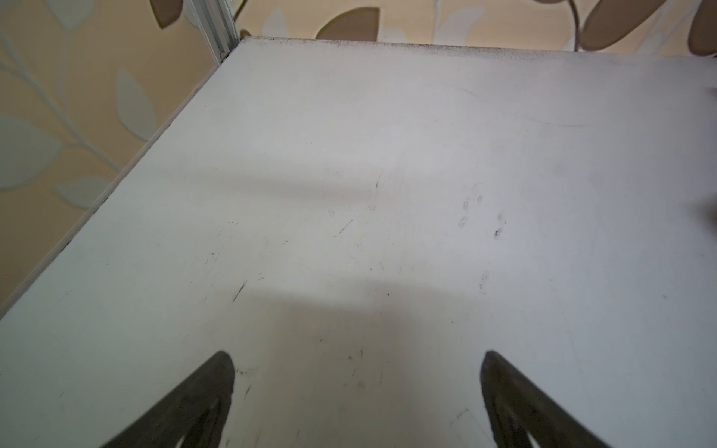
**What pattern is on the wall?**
The wall has a pattern of leaves and stems on a beige background.

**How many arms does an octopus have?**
Eight arms

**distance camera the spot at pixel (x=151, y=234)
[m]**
0.191 m

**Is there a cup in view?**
No, there isn't one.

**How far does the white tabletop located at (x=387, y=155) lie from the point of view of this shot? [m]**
0.228 m

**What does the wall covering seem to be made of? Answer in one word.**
Paper

